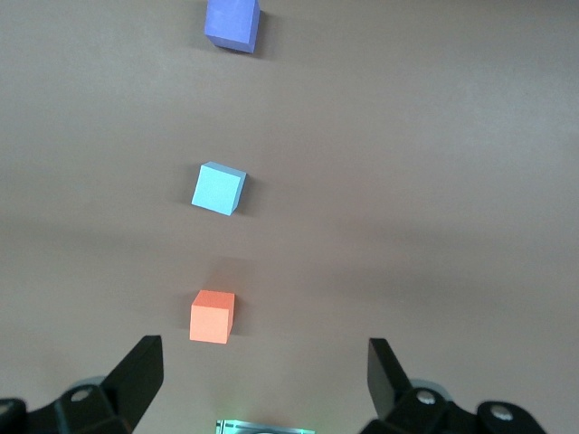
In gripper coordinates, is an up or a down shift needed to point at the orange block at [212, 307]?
down
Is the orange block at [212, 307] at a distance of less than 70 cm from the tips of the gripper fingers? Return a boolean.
true
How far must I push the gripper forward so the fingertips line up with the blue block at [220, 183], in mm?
349 mm
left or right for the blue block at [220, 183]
left
